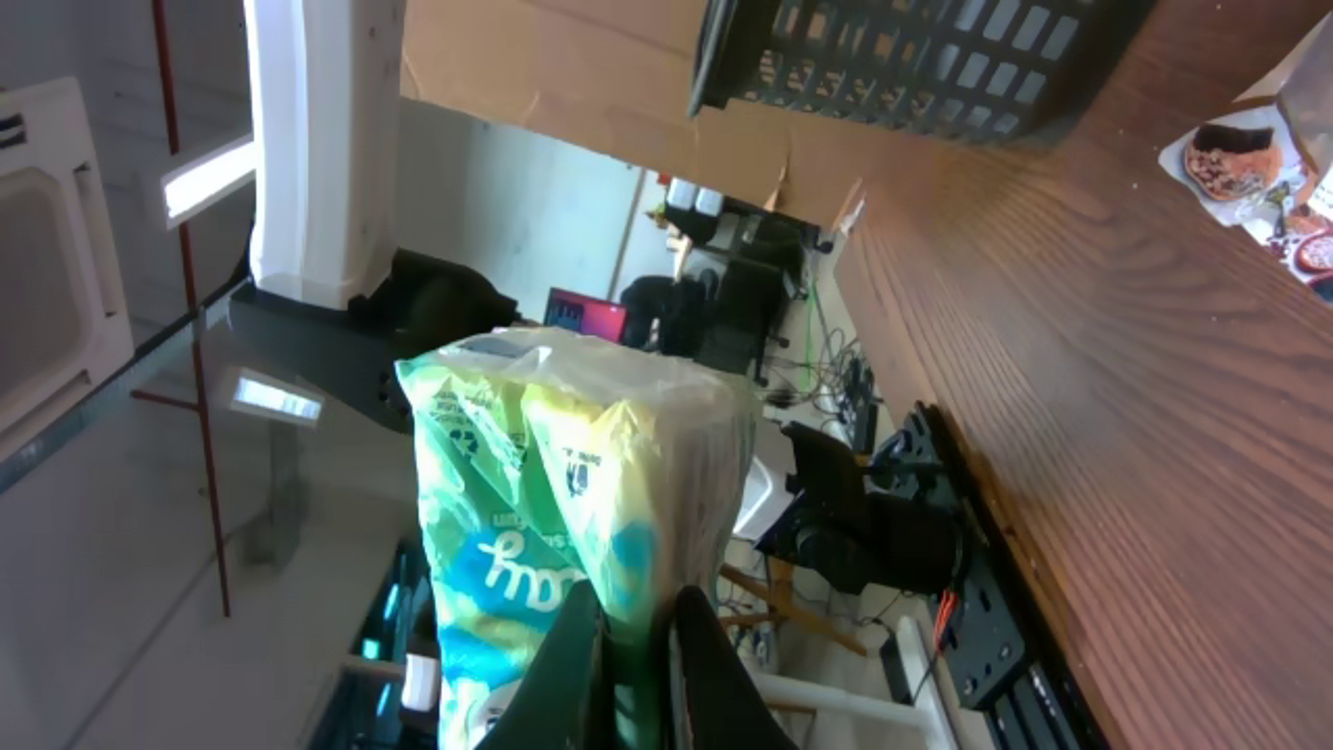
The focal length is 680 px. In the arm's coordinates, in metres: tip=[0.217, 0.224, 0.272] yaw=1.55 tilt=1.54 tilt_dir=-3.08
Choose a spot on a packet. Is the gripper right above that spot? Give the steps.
Packet: pixel (561, 490)
Spot straight below the gripper: (659, 620)
Offset right in the image ≈ 0.017 m (measured parallel to the ground, though from here the point appears left of the landing spot)
Offset up in the image ≈ 0.001 m
Image right, in the arm's axes = (cos(yaw), sin(yaw)) = (cos(1.55), sin(1.55)) = (0.021, 1.000)
Image up, in the arm's axes = (-sin(yaw), cos(yaw)) = (-1.000, 0.021)
Move = offset right × image right + offset up × image up = 0.017 × (0.021, 1.000) + 0.001 × (-1.000, 0.021) = (-0.001, 0.017) m
New position = tip + move = (0.217, 0.224) + (-0.001, 0.017) = (0.216, 0.241) m
Distance to move = √((-0.001)² + 0.017²) = 0.017 m
Lined up (within 0.02 m)? 0.017 < 0.02, so yes
